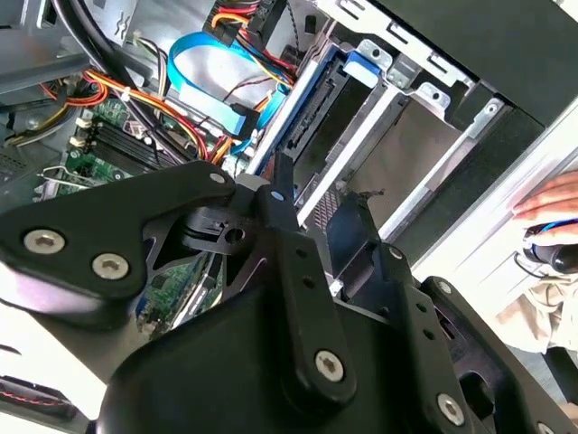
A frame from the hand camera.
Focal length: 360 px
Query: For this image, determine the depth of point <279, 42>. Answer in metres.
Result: About 0.297 metres
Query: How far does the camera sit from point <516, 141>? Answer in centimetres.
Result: About 16.3 centimetres
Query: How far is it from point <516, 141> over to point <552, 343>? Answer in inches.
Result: About 29.1 inches
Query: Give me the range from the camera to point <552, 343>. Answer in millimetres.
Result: About 699 millimetres
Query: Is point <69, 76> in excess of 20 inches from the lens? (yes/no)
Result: No
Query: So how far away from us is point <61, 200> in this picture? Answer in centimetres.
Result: About 7.4 centimetres
